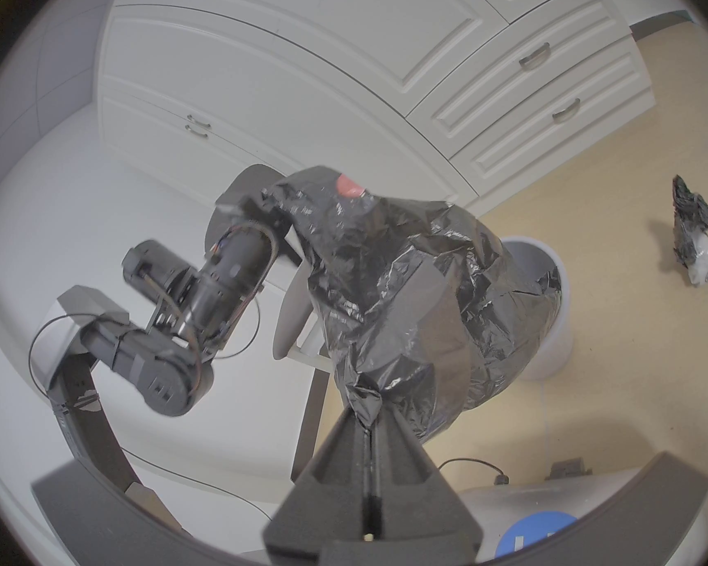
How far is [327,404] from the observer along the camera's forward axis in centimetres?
100.7

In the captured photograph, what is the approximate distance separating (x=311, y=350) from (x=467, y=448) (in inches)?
17.26

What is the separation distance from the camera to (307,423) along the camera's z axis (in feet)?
3.07

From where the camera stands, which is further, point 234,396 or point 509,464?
point 234,396

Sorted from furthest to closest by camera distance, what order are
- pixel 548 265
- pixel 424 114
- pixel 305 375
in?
pixel 305 375
pixel 424 114
pixel 548 265

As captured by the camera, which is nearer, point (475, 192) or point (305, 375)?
point (475, 192)

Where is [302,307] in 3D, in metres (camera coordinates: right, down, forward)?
(-0.104, 0.049, 0.423)

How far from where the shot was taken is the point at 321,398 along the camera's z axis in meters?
1.04

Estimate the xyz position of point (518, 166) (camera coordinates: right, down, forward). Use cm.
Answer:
(51.2, -37.7, 51.3)

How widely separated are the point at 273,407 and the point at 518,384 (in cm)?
98.3

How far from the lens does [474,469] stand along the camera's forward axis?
1.082 feet

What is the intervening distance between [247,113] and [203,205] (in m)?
0.55

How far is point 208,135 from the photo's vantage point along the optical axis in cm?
60.8

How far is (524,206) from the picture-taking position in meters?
0.55

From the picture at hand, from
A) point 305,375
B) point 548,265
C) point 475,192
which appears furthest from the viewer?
point 305,375

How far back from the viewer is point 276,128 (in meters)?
0.58

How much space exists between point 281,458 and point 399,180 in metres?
1.27

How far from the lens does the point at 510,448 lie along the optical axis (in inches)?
11.74

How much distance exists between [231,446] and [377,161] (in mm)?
1247

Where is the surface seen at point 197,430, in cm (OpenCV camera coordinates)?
(-66.2, 59.8, 65.1)

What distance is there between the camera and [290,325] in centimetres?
42.8

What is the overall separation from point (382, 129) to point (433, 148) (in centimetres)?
16.1
